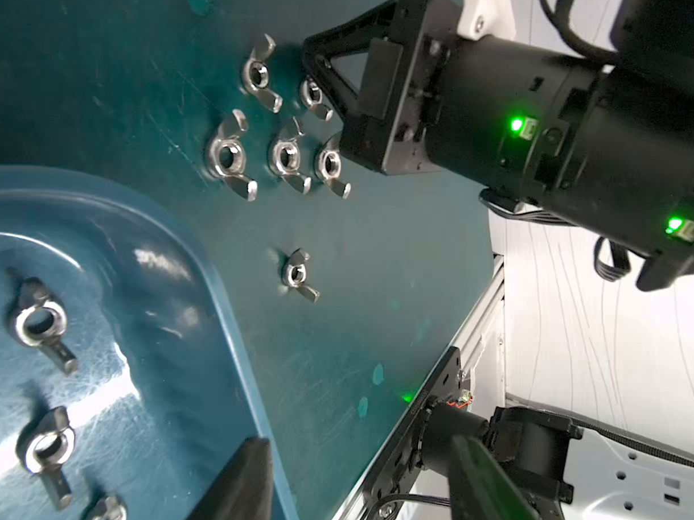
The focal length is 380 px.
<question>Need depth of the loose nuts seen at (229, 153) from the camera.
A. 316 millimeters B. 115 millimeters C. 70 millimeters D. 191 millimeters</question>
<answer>D.</answer>
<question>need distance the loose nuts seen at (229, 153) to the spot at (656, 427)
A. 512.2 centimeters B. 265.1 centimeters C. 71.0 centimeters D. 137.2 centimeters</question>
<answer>C.</answer>
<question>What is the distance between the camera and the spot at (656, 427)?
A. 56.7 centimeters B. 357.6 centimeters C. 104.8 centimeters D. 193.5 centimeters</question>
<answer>A.</answer>
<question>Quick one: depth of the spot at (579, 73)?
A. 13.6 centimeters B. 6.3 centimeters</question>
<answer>A.</answer>
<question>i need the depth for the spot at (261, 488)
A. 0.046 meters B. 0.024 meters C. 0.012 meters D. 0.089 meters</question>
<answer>D.</answer>
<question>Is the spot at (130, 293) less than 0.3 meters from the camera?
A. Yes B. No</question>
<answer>A.</answer>
